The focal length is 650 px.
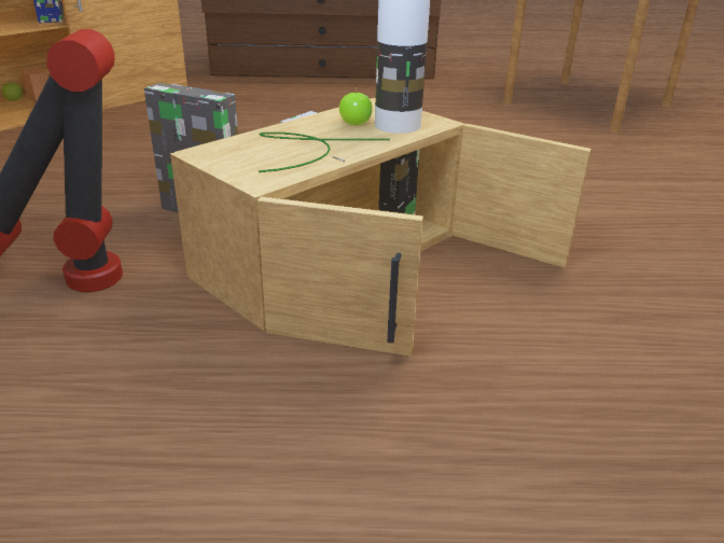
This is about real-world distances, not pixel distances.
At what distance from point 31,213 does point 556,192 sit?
1.098 metres

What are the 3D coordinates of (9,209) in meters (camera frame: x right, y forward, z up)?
(-0.602, 1.103, 0.106)

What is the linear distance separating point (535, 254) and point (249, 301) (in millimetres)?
574

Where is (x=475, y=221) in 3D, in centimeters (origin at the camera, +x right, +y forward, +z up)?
(23.0, 131.8, 10.1)

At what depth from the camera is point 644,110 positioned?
215.4 cm

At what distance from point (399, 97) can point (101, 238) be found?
577mm

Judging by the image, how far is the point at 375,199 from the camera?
1.471 m

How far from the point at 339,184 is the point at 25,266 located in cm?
64.2

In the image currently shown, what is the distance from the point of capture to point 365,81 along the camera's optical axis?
7.840ft

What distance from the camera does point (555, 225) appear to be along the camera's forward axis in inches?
48.44

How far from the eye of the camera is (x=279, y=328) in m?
1.045

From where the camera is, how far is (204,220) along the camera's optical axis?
1078 mm

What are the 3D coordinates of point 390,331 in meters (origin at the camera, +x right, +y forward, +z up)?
(0.042, 0.955, -0.088)

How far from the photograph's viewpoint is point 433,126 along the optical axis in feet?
4.036

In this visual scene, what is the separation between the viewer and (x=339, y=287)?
0.979 meters

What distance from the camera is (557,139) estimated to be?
6.211 feet
